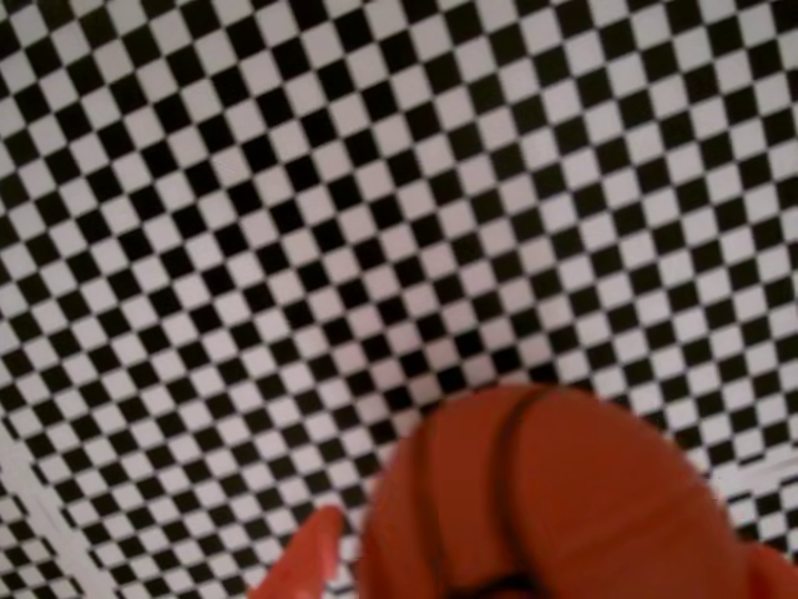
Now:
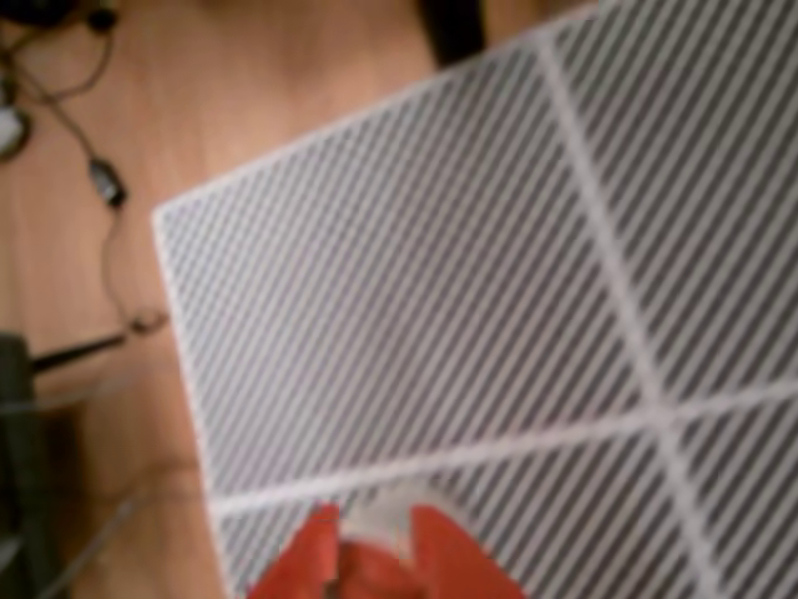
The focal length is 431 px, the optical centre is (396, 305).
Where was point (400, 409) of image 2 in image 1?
out of view
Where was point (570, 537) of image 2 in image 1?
out of view
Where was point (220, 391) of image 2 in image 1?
out of view
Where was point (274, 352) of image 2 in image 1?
out of view
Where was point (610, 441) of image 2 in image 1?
out of view
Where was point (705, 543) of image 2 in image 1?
out of view
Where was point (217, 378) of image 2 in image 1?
out of view
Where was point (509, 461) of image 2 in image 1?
out of view
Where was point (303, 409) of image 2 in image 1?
out of view
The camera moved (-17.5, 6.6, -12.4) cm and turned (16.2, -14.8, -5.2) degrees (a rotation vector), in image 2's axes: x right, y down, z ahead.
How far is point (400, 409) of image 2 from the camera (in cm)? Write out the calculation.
In image 1: out of view, so can't triangulate
Depth ≈ 27.1 cm
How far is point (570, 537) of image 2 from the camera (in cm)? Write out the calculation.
In image 1: out of view, so can't triangulate
Depth ≈ 24.2 cm
